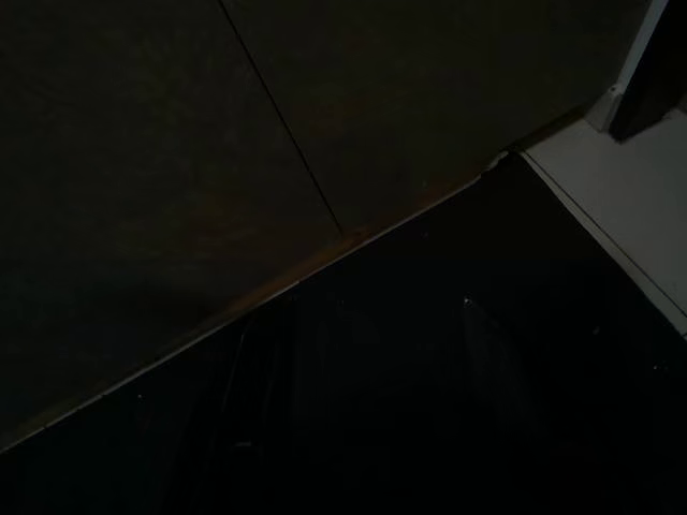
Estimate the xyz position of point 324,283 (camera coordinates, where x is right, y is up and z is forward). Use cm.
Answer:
(-3.4, -7.2, 80.7)

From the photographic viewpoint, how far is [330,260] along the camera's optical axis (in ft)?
2.67

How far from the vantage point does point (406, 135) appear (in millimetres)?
588

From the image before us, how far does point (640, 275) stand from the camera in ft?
2.26

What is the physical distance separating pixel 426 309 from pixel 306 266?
222 mm

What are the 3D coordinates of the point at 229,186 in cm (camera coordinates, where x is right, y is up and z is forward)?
(-13.5, 6.9, 51.8)

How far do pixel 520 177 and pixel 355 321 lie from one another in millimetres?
399

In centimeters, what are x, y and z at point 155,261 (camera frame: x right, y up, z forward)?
(-24.5, -2.2, 56.8)

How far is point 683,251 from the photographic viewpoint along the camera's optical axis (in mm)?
688

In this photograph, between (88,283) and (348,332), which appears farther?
(348,332)

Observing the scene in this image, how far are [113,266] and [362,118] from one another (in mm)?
359

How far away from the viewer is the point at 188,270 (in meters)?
0.61

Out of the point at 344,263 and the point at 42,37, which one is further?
the point at 344,263

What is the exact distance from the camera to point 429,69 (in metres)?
0.51

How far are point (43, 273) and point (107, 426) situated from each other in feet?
1.47

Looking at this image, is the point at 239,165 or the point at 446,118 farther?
the point at 446,118

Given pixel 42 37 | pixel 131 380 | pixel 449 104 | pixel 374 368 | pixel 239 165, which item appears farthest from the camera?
pixel 131 380

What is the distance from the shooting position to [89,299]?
57.3 centimetres

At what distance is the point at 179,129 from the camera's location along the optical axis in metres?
0.43

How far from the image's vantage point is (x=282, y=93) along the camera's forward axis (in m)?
0.45

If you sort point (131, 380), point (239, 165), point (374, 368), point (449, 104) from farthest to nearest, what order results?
point (131, 380), point (374, 368), point (449, 104), point (239, 165)

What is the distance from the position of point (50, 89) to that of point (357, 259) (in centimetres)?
55.0

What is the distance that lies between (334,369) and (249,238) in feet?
0.92
